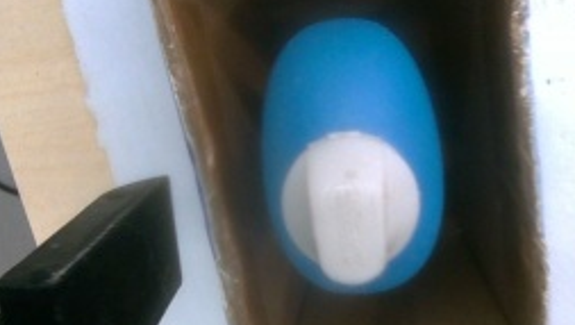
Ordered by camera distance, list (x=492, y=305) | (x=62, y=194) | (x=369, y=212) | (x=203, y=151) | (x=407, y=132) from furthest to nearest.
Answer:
1. (x=62, y=194)
2. (x=492, y=305)
3. (x=203, y=151)
4. (x=407, y=132)
5. (x=369, y=212)

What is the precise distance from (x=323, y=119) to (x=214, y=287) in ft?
0.777

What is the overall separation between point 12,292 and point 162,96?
27.0cm

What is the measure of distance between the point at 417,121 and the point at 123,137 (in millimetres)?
245

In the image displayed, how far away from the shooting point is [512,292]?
15.9 cm

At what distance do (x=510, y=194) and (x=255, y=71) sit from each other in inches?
5.15

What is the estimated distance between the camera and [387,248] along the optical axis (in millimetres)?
110

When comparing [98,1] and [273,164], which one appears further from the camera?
[98,1]

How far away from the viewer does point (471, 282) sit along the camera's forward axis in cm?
20.7

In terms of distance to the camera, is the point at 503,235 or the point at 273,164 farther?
the point at 503,235

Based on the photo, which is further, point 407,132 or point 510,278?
point 510,278

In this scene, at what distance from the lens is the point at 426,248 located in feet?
0.419

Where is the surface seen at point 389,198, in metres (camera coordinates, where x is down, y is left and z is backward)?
(0.008, -0.023, -0.109)

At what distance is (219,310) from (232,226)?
0.196 meters

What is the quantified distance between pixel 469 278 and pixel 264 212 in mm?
96

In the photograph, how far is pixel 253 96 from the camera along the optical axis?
0.731ft

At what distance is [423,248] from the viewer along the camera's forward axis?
12.7cm

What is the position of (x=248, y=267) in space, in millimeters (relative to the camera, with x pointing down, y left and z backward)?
(36, 13, -168)

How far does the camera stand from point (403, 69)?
13.9 centimetres

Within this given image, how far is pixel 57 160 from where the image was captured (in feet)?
1.182

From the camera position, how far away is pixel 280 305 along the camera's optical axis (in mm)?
192

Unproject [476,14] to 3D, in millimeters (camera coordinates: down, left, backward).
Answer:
(-50, -64, -164)

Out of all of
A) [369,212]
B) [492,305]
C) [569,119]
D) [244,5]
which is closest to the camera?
[369,212]
